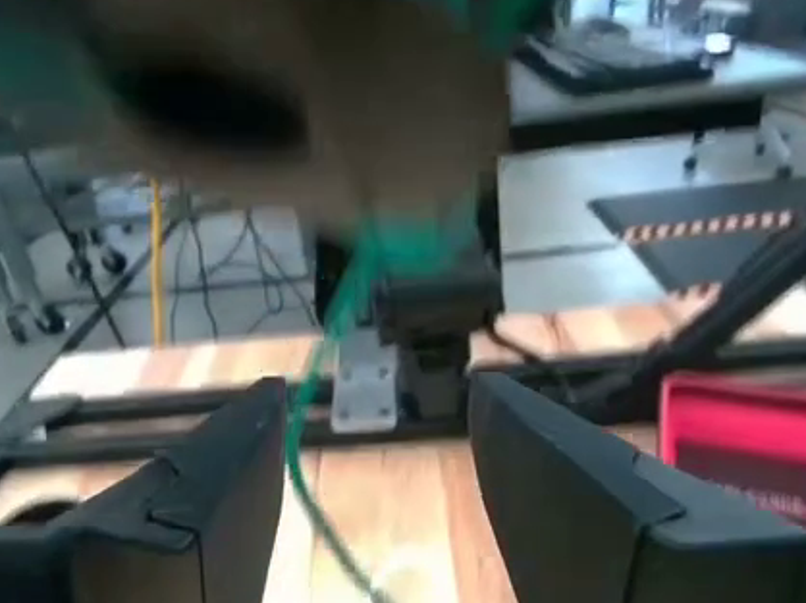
The red box at <789, 444> appears at a camera distance of 39 centimetres.
To line the gripper up with the red box at <789, 444>, it should move 28 centimetres right and 17 centimetres down.
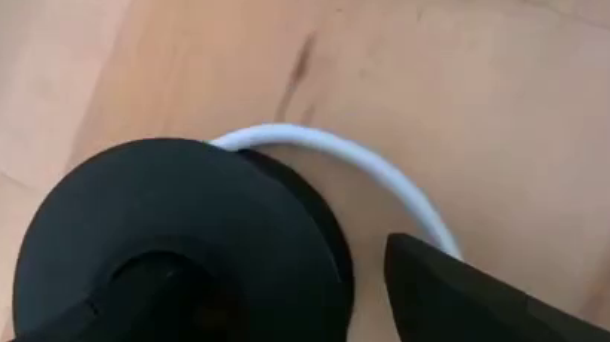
The black round disc at <176, 197> appears at a camera distance of 9 centimetres.
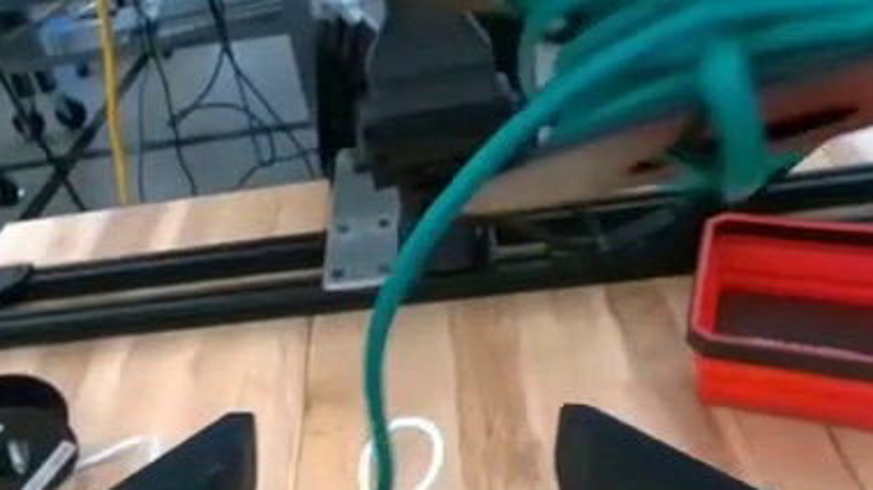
The black disc at <10, 454> appears at a camera distance of 40 centimetres.
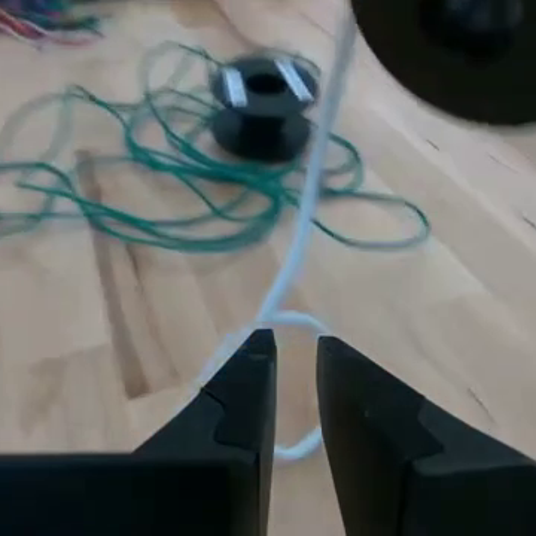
The small black spool at <261, 87> appears at a camera distance of 31 centimetres.
